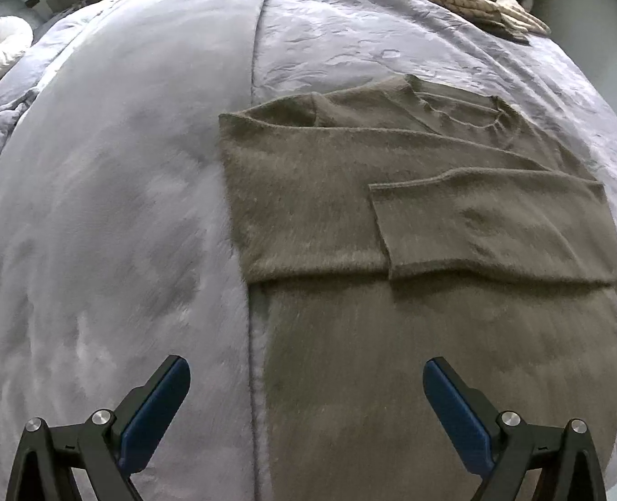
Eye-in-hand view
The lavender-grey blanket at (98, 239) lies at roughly 0.195 metres from the camera.
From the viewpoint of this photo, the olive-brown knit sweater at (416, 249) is 0.207 metres away.
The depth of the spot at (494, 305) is 0.193 metres.
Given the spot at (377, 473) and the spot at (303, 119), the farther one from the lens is the spot at (303, 119).
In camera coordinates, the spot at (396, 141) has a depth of 0.248 metres.
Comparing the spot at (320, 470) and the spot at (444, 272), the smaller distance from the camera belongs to the spot at (320, 470).
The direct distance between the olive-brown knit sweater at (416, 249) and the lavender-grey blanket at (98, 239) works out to 0.267 metres.
